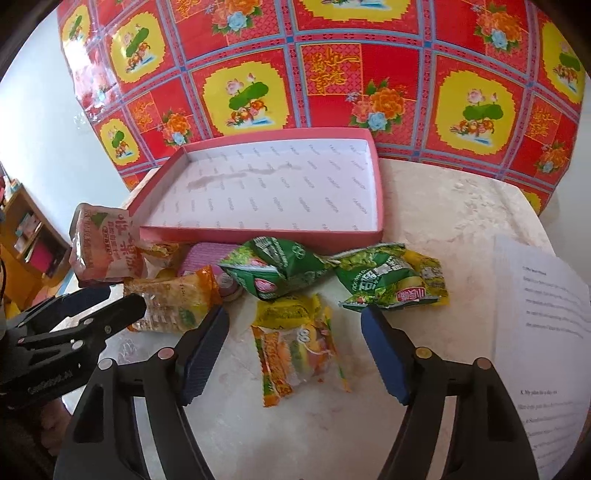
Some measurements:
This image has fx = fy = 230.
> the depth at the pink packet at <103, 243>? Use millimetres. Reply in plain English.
Maybe 144 mm.
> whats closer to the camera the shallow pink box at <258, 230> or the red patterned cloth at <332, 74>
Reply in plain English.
It looks like the shallow pink box is nearer.
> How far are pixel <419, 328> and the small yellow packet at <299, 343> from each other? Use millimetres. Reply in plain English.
That's roughly 84 mm.
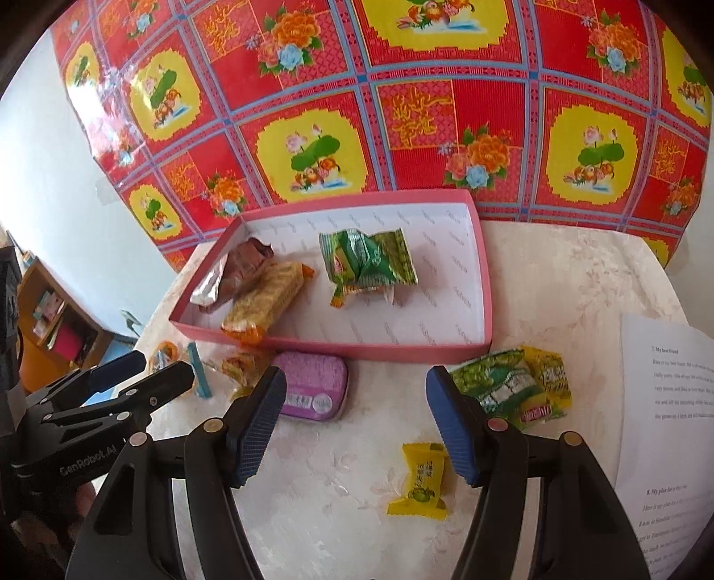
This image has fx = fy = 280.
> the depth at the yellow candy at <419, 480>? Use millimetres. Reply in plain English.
Maybe 117 mm.
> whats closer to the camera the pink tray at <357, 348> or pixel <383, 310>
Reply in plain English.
It looks like the pink tray at <357, 348> is nearer.
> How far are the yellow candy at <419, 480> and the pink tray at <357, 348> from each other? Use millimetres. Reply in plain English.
That's roughly 89 mm.
